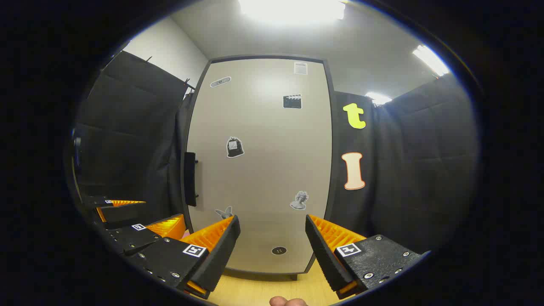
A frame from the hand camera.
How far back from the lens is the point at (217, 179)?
about 0.287 m
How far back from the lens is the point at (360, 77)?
about 1.263 m
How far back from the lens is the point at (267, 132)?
about 0.290 m
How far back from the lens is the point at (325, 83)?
about 0.293 m
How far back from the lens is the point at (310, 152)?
about 0.289 m
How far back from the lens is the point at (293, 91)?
about 0.293 m
